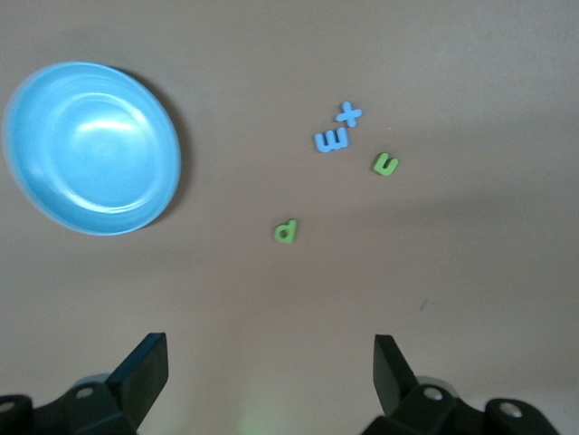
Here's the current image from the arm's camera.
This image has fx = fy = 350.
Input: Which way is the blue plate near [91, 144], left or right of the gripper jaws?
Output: Left.
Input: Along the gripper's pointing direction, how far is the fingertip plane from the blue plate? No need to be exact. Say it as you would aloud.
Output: Two hundred sixty-eight millimetres.
